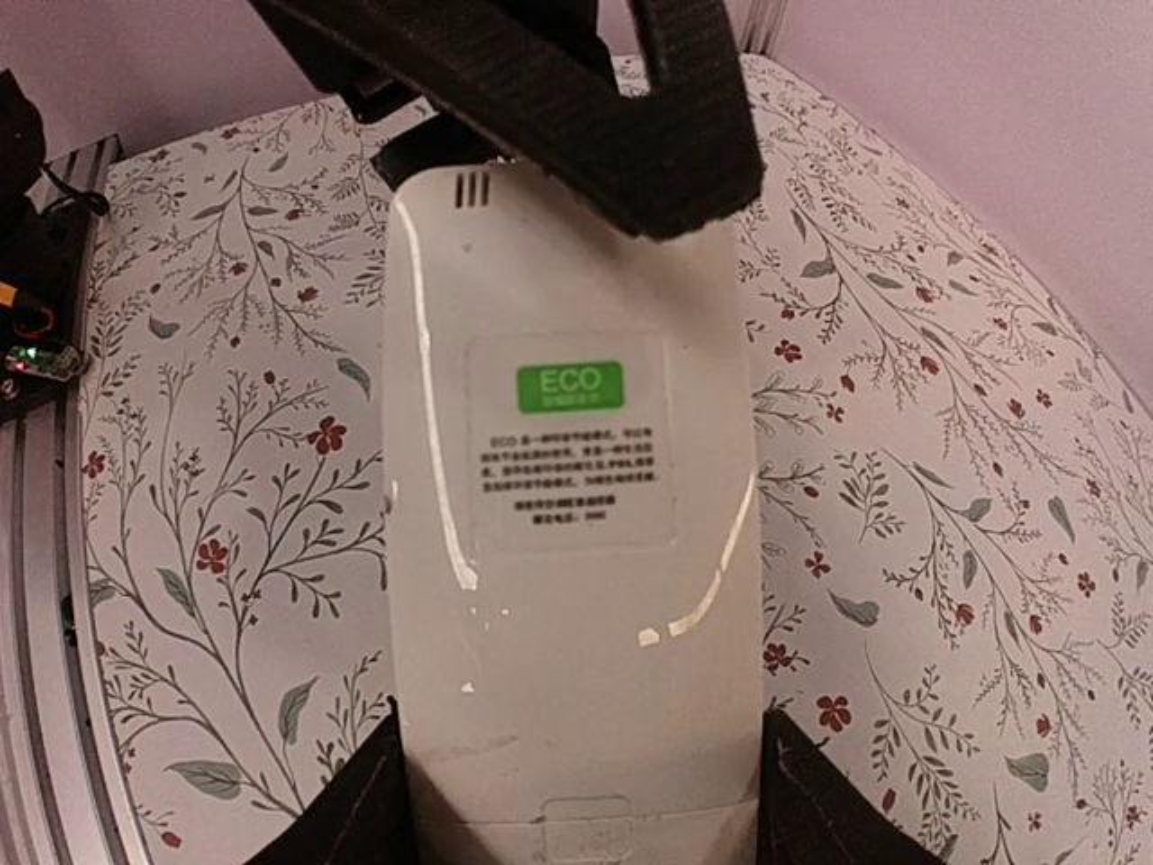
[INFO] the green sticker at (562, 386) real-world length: 1.5 cm
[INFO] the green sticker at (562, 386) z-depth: 8.6 cm
